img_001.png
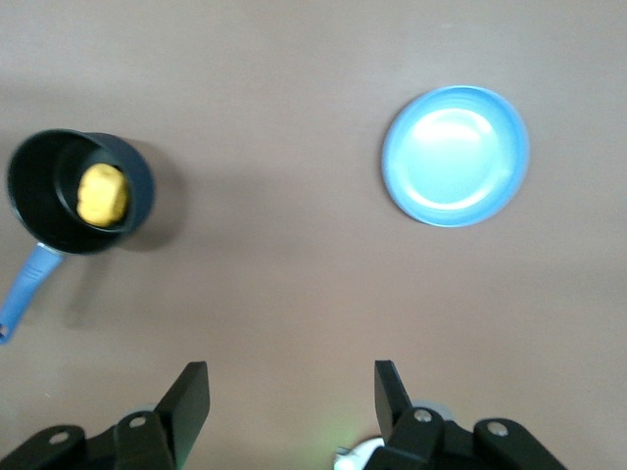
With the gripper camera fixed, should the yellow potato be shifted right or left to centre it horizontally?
right
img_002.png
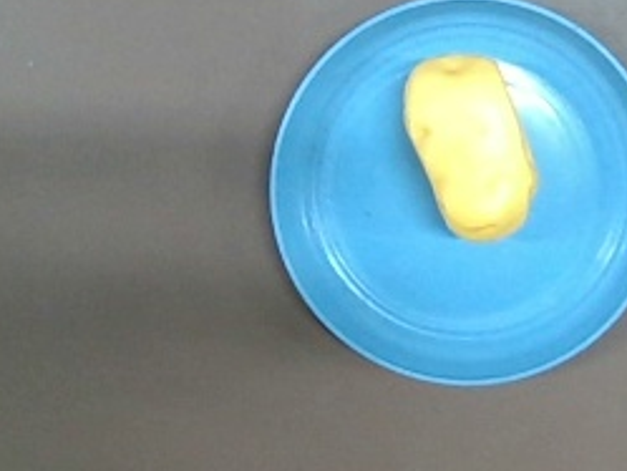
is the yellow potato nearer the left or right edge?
right
